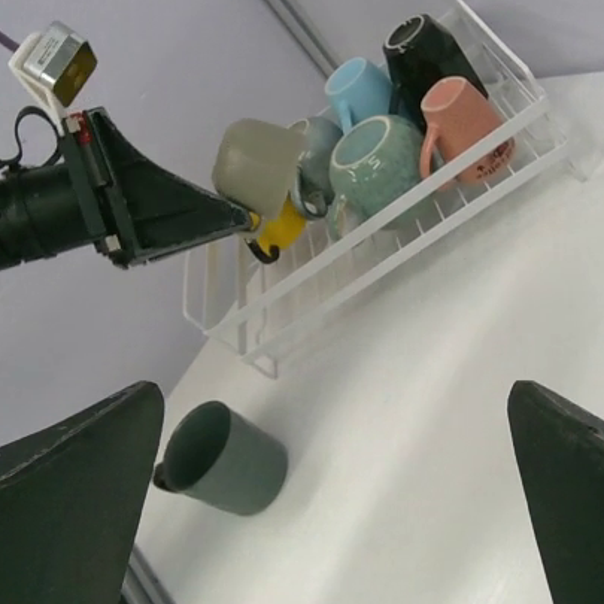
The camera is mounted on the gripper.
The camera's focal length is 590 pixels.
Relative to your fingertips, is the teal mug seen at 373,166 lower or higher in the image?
higher
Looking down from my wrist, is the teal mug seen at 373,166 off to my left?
no
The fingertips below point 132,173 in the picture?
yes
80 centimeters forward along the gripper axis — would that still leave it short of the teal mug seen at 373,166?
no
